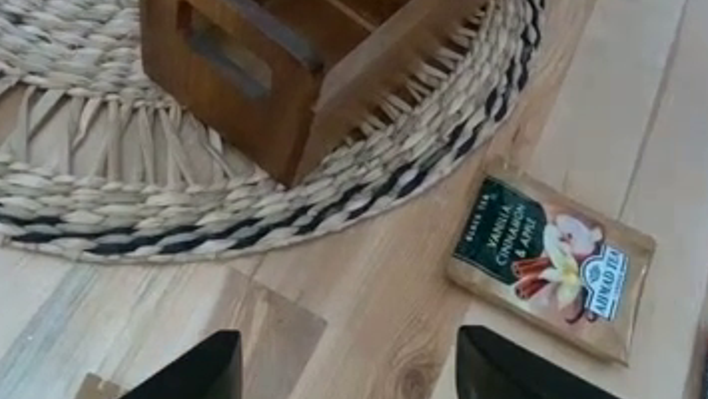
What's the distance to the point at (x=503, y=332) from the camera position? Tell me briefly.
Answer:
The point at (x=503, y=332) is at a depth of 24.4 centimeters.
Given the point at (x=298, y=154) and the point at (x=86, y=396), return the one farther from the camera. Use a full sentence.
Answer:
When the point at (x=298, y=154) and the point at (x=86, y=396) are compared by camera distance, the farther is the point at (x=298, y=154).
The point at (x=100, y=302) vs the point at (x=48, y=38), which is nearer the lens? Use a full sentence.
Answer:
Between the point at (x=48, y=38) and the point at (x=100, y=302), the nearer to the camera turns out to be the point at (x=100, y=302).
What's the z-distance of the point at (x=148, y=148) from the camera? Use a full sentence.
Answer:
Along the camera's viewing axis, the point at (x=148, y=148) is 24.0 centimeters out.
